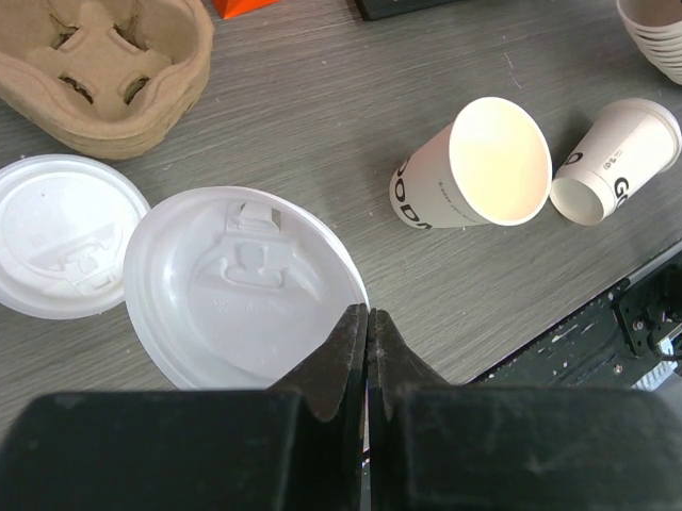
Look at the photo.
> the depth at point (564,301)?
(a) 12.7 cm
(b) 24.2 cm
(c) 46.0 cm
c
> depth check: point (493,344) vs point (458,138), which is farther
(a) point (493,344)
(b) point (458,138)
a
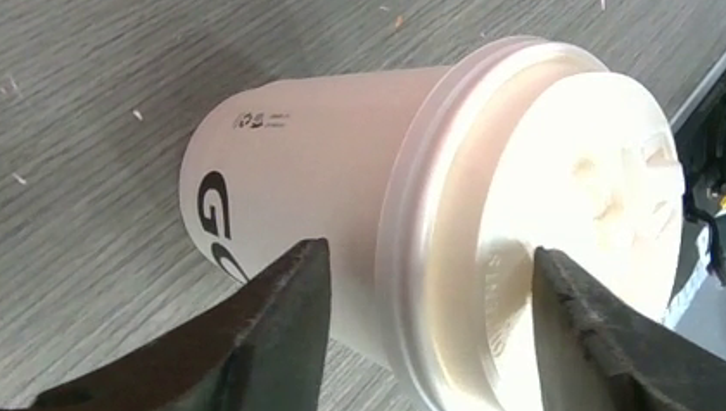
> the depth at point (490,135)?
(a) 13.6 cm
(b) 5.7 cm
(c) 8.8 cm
a
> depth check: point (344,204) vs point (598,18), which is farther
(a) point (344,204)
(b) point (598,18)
b
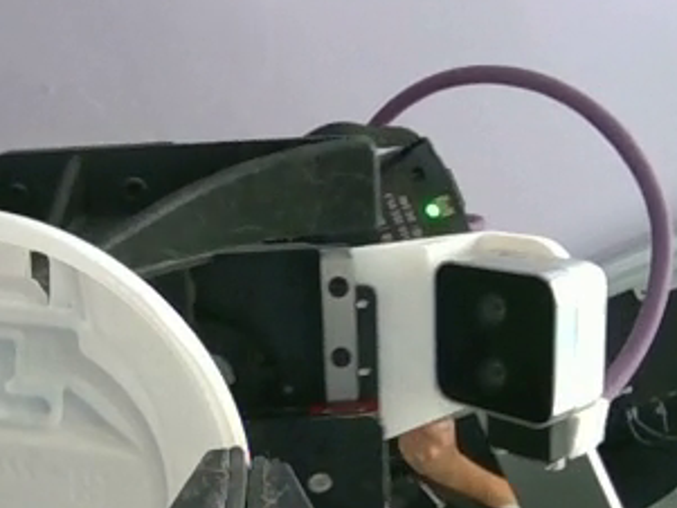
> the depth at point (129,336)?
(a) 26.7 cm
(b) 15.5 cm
b
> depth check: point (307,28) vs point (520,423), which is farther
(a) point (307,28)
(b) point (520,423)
a
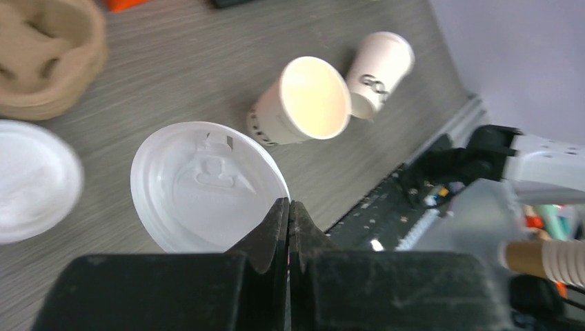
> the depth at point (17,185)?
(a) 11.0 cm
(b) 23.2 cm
b
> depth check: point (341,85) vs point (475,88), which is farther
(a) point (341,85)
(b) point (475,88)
b
